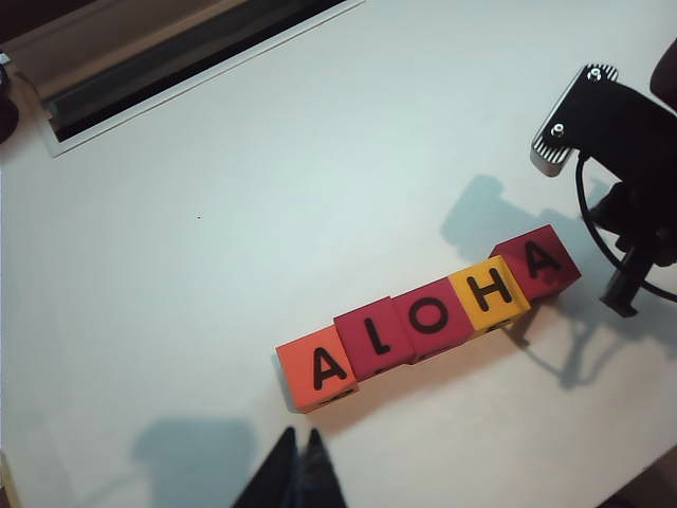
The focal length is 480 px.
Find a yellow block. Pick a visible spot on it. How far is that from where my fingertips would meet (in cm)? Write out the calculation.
Where the fingertips would meet: pixel (300, 447), depth ≈ 9.5 cm
Yellow block: pixel (492, 298), depth ≈ 38.6 cm
Ahead = object depth - fingertip depth = 38.6 - 9.5 = 29.1 cm
Right of the fingertips ≈ 12.6 cm
Down from the fingertips ≈ -0.3 cm
Straight-line distance = sqrt(ahead^2 + right^2 + down^2) = sqrt(29.1^2 + 12.6^2 + (-0.3)^2) = 31.7 cm
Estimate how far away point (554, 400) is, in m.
0.404
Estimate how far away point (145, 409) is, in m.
0.417
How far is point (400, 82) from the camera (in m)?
0.533
